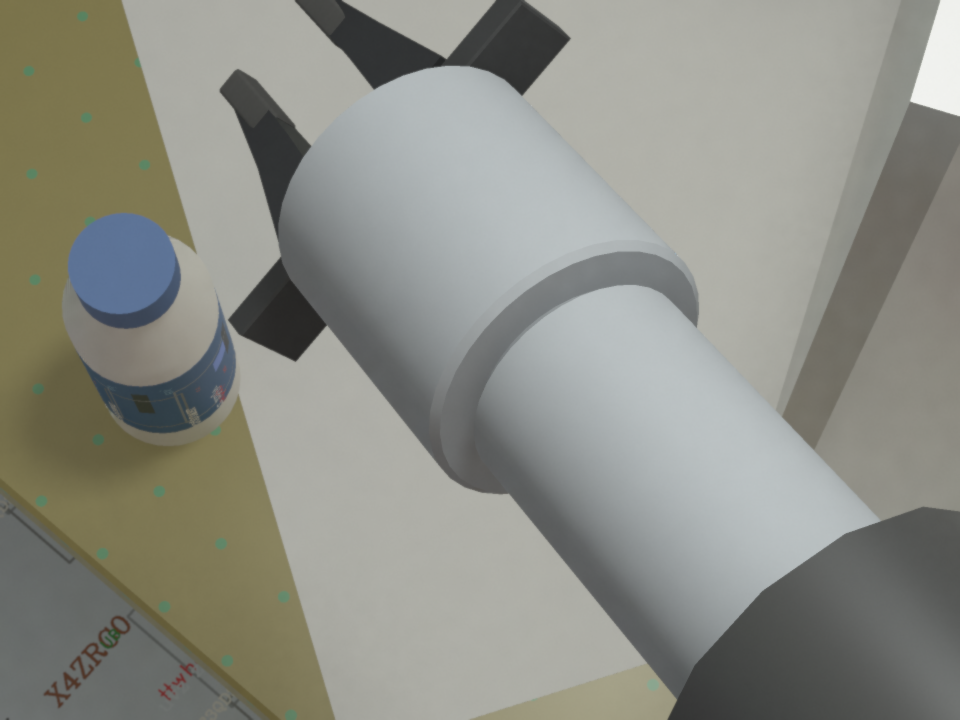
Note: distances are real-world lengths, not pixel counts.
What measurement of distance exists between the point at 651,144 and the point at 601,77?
2.9 cm

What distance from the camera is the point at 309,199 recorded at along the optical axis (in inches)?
17.75

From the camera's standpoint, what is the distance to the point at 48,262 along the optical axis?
0.786m

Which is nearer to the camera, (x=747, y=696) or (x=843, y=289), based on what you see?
(x=747, y=696)

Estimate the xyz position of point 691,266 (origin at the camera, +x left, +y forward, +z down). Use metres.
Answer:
(-0.069, 0.784, -0.031)

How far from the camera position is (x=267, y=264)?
0.785 metres

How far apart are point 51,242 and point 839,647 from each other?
484 mm

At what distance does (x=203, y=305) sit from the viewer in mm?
695

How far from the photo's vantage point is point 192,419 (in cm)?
74.6

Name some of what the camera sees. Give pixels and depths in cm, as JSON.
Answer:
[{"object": "bottle", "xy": [150, 330], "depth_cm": 68.2}]

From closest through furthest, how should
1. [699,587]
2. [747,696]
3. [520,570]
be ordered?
1. [747,696]
2. [699,587]
3. [520,570]

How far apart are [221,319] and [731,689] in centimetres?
38.2

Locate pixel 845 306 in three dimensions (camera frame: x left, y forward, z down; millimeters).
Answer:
(-88, 578, -13)

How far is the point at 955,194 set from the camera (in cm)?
77.8

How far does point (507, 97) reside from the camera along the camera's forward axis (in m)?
0.457

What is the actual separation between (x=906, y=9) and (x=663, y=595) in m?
0.363

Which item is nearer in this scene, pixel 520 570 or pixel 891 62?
pixel 891 62

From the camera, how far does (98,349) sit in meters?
0.689
